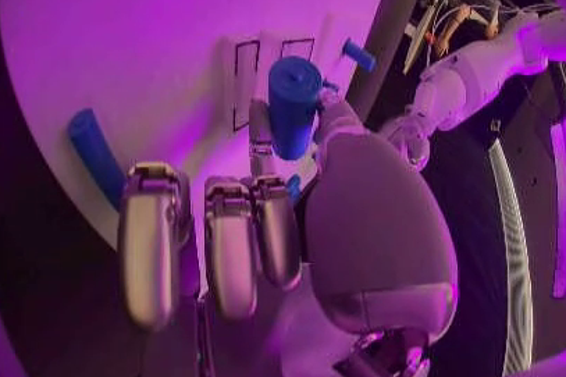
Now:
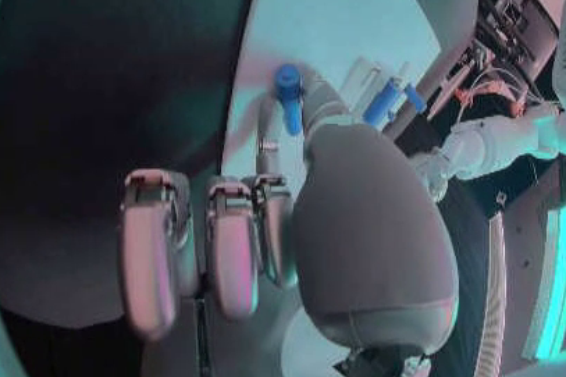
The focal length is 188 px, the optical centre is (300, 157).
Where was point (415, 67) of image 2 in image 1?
[348, 17]
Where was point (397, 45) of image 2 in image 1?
out of view
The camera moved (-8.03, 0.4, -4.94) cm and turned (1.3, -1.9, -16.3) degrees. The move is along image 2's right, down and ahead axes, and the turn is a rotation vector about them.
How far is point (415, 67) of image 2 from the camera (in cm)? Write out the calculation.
In image 1: (348, 17)
Lens distortion: too large to triangulate
Depth by eye ~ 25.6 cm
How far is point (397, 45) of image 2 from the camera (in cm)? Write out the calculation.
In image 1: out of view, so can't triangulate
Depth by eye ~ 17.3 cm
